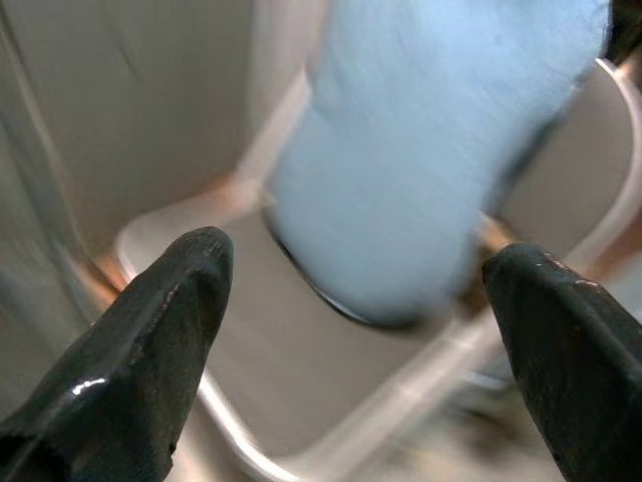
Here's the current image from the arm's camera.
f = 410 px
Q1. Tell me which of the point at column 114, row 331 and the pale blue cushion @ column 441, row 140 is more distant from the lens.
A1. The pale blue cushion @ column 441, row 140 sits farther back.

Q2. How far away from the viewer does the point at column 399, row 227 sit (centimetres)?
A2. Its depth is about 44.0 cm.

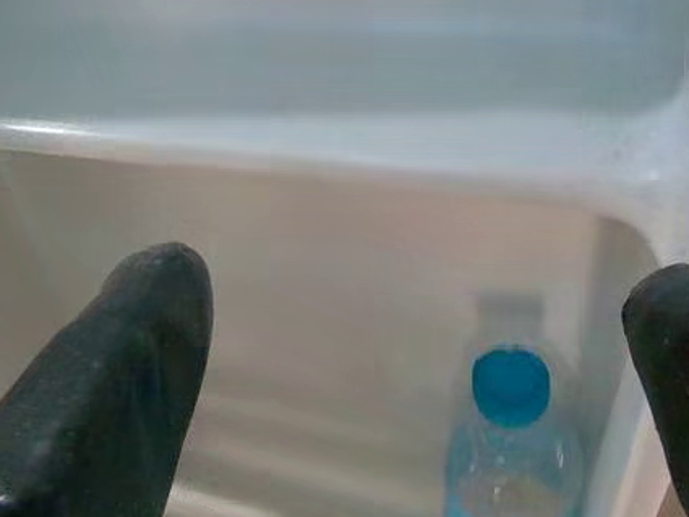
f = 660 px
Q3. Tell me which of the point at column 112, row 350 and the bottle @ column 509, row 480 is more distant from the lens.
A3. The bottle @ column 509, row 480 sits farther back.

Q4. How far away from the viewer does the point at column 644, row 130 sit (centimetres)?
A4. Its depth is about 15.2 cm.

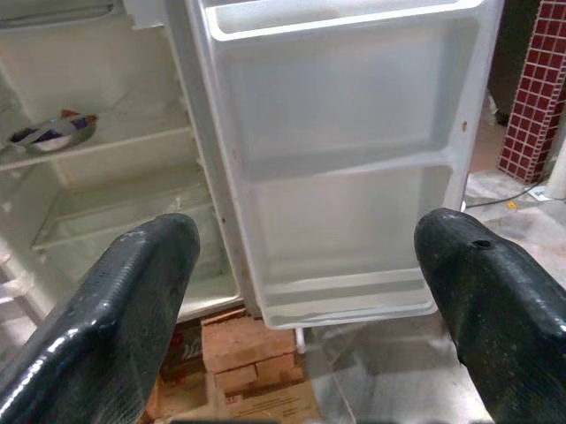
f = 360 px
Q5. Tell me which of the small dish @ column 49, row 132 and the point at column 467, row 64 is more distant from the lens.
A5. The small dish @ column 49, row 132 sits farther back.

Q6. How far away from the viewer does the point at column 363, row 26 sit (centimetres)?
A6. Its depth is about 42.6 cm.

